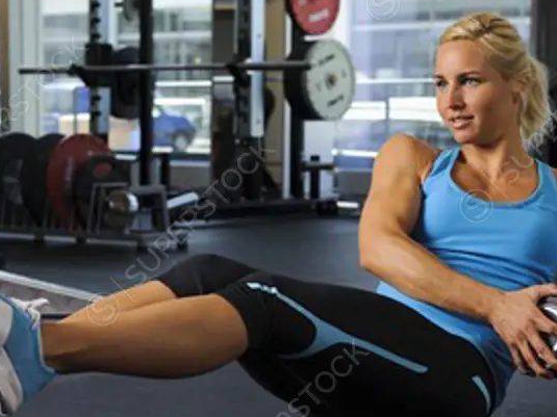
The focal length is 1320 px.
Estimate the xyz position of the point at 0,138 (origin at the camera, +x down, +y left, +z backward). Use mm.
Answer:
(-319, 1271, -6038)

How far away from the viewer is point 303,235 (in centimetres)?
645

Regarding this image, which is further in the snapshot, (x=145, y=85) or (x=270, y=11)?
(x=270, y=11)

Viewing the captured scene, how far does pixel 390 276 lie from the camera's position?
196 centimetres

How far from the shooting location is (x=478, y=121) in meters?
2.02

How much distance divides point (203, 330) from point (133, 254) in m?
3.81

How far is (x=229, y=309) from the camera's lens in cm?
174

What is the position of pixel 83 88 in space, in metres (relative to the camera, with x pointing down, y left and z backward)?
(-0.85, 1.38, -9.39)

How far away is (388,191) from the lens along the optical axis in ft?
6.73

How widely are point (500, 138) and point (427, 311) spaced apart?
11.8 inches

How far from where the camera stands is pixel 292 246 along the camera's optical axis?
5.83 metres

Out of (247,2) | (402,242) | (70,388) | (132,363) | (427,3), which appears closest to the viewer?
(132,363)

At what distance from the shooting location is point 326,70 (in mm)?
7546

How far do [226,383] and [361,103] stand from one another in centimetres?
666

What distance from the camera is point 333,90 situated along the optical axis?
301 inches

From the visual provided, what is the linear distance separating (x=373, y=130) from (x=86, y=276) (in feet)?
16.1

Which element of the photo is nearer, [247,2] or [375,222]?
[375,222]

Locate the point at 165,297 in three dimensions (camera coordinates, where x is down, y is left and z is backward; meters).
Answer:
(0.13, 0.16, -1.87)

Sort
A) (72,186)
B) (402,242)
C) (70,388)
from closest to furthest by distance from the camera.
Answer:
(402,242) → (70,388) → (72,186)

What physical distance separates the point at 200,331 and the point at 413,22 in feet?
24.5

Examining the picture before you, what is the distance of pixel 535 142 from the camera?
2302 mm

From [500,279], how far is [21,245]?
164 inches

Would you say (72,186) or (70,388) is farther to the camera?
(72,186)
